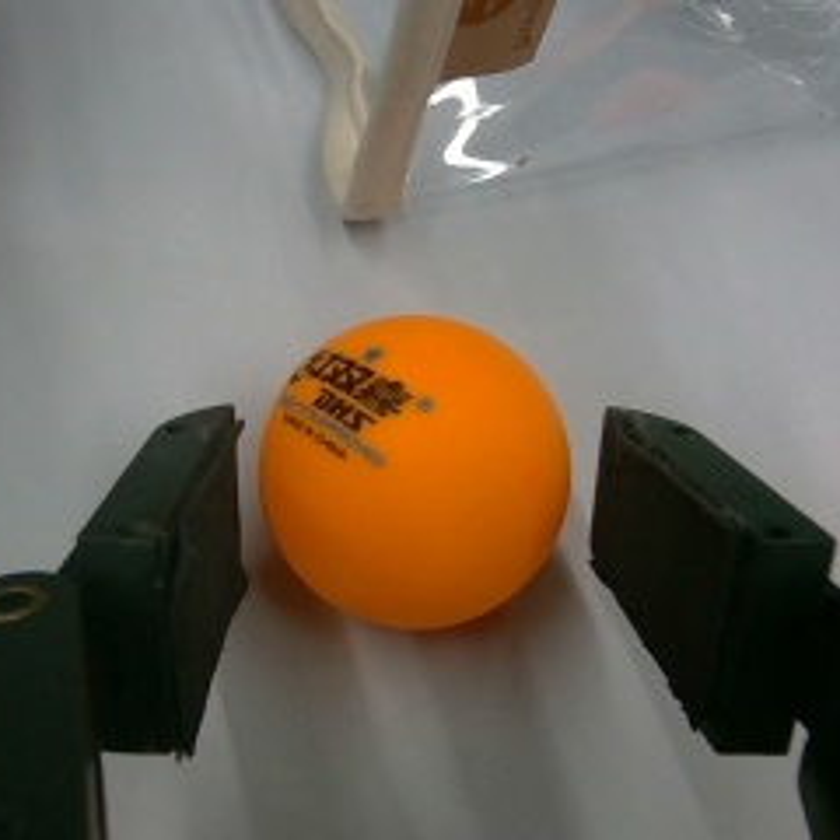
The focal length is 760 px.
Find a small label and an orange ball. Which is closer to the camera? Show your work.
Small label: at (484, 57), depth ≈ 10.8 cm
Orange ball: at (414, 442), depth ≈ 8.2 cm
Comparison: 8.2 < 10.8
Closer to the camera: orange ball
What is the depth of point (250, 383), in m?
0.126
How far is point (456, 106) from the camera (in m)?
0.151
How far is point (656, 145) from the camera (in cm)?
14.9
